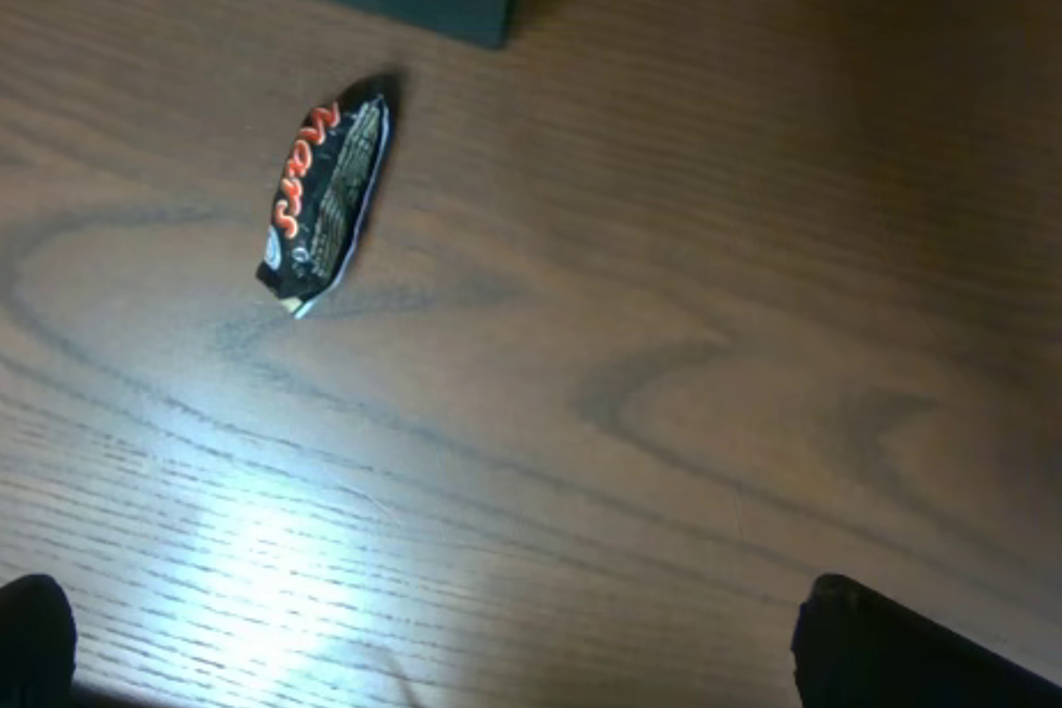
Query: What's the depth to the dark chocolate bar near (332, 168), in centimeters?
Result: Its depth is about 24.8 cm.
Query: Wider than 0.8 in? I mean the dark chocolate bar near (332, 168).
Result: Yes
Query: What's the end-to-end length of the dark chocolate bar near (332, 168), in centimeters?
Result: I'd guess 8.7 cm.
